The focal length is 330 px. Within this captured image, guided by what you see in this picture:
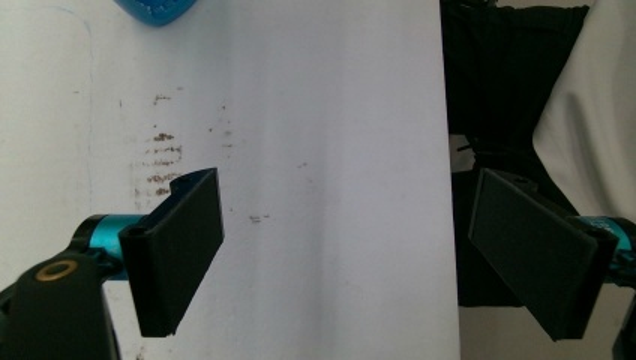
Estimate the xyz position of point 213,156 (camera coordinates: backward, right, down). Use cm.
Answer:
(-27.0, -8.6, -1.9)

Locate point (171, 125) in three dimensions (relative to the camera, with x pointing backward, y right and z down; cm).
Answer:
(-27.2, -12.3, -4.6)

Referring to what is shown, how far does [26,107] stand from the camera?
274 millimetres

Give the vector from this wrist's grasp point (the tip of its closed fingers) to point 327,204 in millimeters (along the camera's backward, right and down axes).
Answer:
(-153, -2, 13)

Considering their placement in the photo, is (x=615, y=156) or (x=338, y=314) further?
(x=615, y=156)

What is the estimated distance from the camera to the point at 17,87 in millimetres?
275

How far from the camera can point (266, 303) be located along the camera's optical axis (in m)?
0.262

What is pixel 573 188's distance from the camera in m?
0.363

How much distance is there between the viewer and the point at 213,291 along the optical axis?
0.862 feet

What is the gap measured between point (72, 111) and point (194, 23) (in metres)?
0.127

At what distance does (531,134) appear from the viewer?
0.380 metres

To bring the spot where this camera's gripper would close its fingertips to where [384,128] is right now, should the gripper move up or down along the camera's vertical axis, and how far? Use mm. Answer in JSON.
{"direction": "up", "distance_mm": 50}

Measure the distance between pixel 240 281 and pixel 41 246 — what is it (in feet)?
0.550

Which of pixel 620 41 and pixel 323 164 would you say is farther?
pixel 620 41

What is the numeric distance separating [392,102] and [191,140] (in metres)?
0.170

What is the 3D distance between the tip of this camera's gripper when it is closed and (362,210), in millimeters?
155

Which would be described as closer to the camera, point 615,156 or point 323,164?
point 323,164

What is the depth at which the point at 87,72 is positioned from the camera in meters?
0.275

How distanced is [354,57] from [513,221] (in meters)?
0.223

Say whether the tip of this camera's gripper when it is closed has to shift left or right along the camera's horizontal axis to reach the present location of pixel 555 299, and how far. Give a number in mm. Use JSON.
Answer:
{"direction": "right", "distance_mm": 42}

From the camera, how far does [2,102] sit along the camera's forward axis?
274mm

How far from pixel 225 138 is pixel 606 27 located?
407 mm

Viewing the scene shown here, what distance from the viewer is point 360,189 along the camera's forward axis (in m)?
0.267

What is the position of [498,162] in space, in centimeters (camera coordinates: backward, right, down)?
(-40.3, 22.4, -2.2)

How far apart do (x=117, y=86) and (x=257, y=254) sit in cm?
18.5
